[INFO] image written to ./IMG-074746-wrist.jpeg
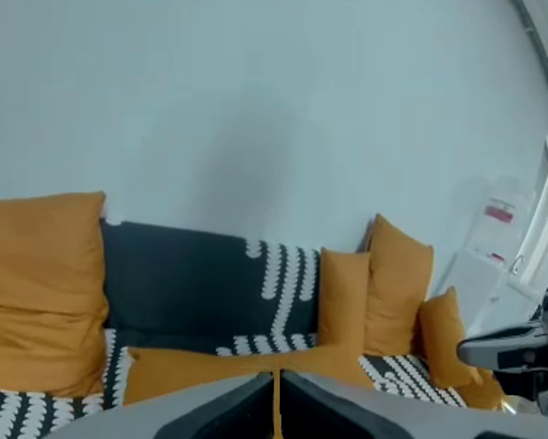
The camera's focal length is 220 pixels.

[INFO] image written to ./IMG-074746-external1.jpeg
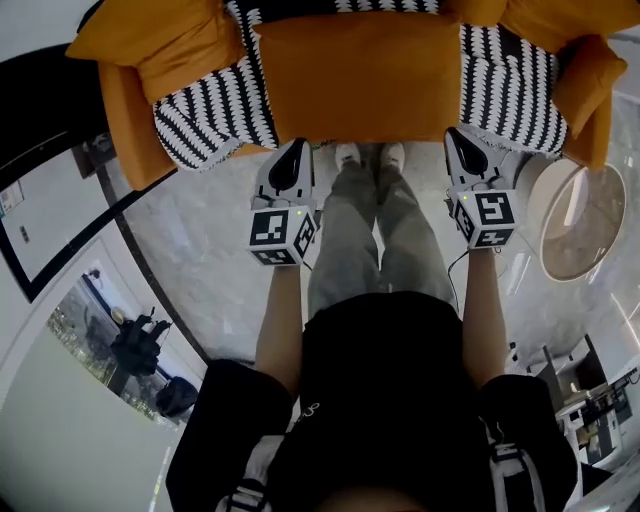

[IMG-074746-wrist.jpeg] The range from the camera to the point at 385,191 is 79.3 cm.
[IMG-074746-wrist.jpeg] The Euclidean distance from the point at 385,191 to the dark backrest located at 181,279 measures 75.7 cm.
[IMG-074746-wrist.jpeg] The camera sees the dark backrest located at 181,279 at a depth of 53.9 cm.
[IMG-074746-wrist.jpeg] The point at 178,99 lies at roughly 50.9 cm from the camera.
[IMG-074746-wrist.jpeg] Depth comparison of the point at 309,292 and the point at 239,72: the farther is the point at 309,292.
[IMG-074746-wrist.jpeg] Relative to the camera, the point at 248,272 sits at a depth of 61.2 cm.
